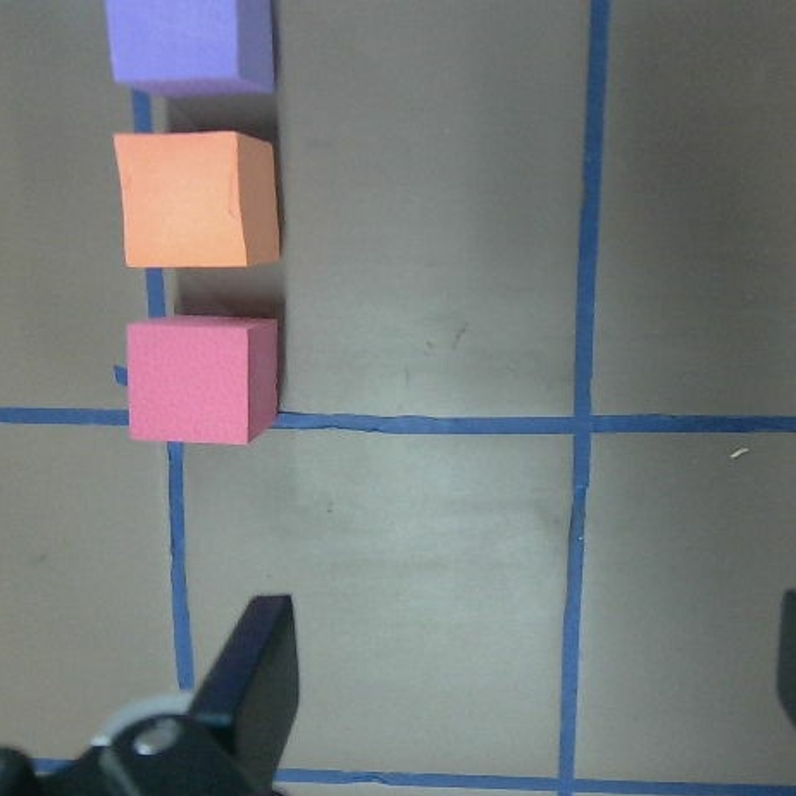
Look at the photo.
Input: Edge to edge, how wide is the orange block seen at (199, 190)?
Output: approx. 0.075 metres
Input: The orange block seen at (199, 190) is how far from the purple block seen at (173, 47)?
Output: approx. 0.062 metres
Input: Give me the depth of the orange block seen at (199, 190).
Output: approx. 0.377 metres
